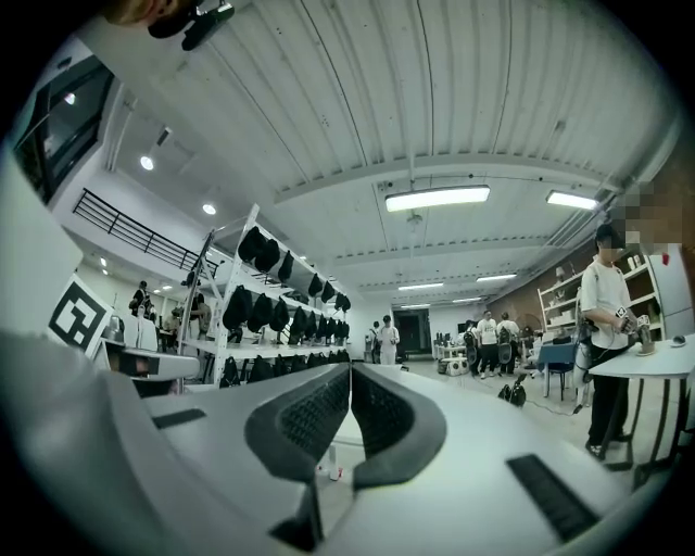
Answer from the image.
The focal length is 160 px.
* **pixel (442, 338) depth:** 4.77 metres
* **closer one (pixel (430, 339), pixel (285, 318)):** Pixel (285, 318)
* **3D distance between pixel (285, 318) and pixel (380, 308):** 4.35 metres
